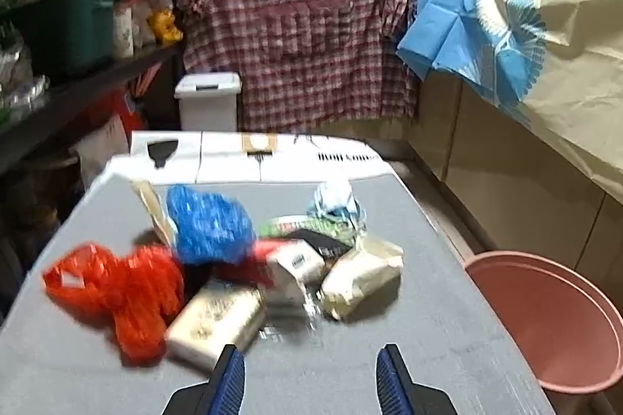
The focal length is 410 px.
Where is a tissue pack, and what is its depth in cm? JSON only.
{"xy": [216, 321], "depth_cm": 30.1}
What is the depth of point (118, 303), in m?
0.287
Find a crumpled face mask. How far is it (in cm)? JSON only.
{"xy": [335, 203], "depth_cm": 48.1}
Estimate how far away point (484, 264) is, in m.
0.511
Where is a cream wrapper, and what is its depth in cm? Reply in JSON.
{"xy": [360, 275], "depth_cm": 34.6}
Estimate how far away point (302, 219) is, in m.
0.490
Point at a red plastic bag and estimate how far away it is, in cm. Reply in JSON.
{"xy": [121, 296], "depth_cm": 28.7}
